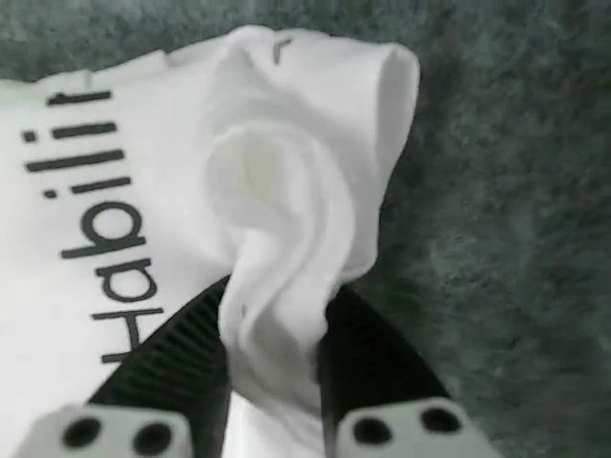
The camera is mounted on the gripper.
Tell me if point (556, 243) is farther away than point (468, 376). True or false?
false
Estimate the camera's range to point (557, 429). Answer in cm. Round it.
13 cm
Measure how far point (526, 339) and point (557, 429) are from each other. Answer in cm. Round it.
4 cm
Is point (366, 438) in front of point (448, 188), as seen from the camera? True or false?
true
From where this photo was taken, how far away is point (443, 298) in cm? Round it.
11 cm
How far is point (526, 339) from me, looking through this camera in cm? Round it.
12 cm
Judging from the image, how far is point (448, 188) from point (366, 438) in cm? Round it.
6 cm
